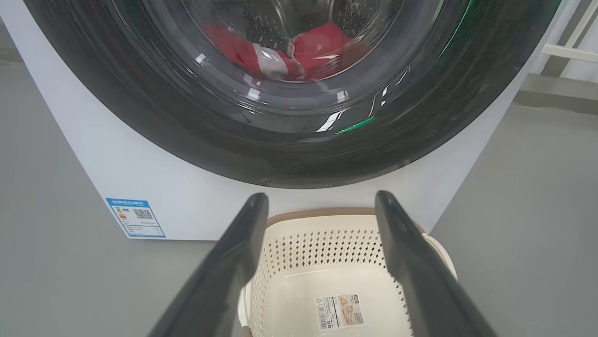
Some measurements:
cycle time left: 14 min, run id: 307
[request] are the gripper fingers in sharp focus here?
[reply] No, the fingers look blurry compared with the scene behind them.
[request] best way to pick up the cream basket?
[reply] Grip it by the rim
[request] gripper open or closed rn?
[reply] Open
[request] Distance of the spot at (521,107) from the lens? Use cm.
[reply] 119.6 cm.
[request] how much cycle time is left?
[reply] 14 min
